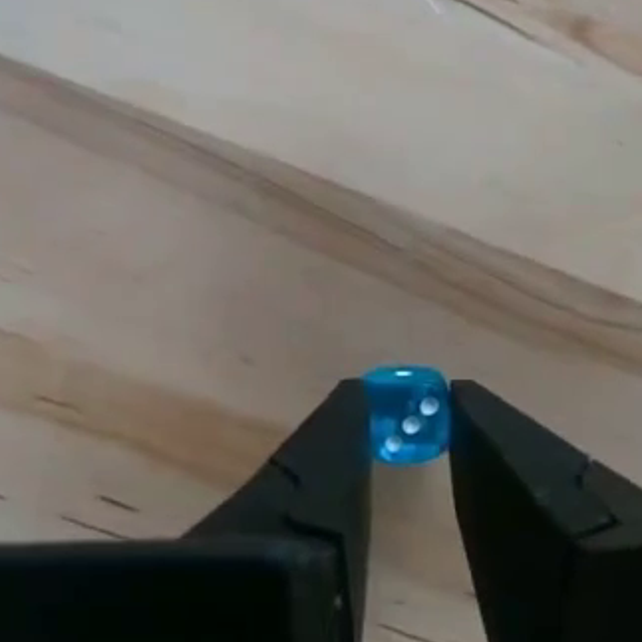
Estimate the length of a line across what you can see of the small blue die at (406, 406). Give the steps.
Physical size ≈ 1.6 cm
Opposite edges: (406, 366), (406, 464)
Apparent size = 464 - 366 = 98 px
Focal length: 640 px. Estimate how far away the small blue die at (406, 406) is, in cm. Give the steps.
Depth = focal length * physical size / apparent size = 640 * 1.6 / 98 = 10.4 cm
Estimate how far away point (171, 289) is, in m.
0.118
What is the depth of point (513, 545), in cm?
7.2
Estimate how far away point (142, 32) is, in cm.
11.3
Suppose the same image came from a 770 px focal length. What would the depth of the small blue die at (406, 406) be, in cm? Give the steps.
Depth = focal length * physical size / apparent size = 770 * 1.6 / 98 = 12.6 cm
